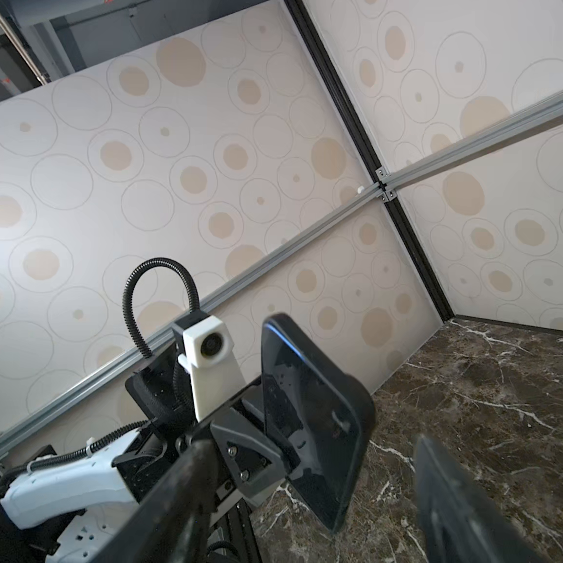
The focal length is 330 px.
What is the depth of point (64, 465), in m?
0.378
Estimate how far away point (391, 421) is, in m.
0.732
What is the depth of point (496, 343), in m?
0.762
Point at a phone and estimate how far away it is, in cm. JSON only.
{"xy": [317, 401], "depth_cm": 16.3}
